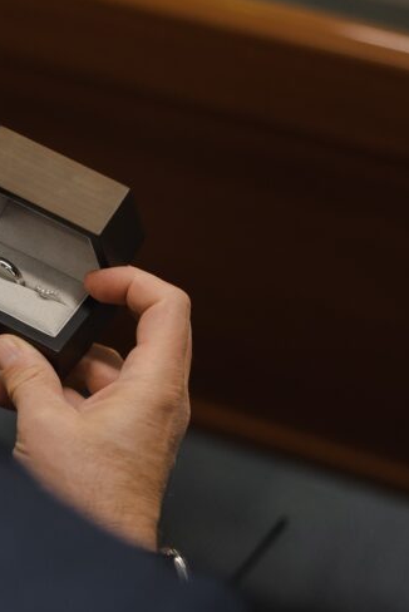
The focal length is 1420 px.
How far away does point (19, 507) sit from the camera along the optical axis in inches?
18.2

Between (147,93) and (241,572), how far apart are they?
54cm

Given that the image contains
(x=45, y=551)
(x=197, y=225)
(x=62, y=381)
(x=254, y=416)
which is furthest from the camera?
(x=254, y=416)

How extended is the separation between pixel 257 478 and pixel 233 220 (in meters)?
0.22

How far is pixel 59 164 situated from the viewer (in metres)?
0.63

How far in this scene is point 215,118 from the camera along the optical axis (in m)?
1.24

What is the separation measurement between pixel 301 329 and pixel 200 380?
0.53 metres

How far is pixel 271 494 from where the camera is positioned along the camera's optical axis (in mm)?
1313

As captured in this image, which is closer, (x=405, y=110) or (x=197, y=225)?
(x=197, y=225)

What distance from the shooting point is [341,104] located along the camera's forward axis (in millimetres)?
1206

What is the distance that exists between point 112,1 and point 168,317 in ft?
2.09

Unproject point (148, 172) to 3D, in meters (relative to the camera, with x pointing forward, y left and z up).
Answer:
(1.05, 0.04, 0.10)

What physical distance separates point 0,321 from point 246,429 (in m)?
0.74

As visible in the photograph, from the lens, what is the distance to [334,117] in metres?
1.21

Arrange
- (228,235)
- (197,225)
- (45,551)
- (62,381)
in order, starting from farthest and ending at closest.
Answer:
(228,235) > (197,225) > (62,381) > (45,551)

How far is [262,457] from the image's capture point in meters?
1.33

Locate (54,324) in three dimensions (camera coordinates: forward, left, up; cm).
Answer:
(64, 7, -1)

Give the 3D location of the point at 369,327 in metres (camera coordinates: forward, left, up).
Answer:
(1.31, -0.15, -0.02)

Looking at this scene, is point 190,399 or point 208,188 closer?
point 190,399

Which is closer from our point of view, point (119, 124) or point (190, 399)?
point (190, 399)

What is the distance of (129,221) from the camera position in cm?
63

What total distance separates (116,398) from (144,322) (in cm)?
4

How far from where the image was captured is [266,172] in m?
1.26
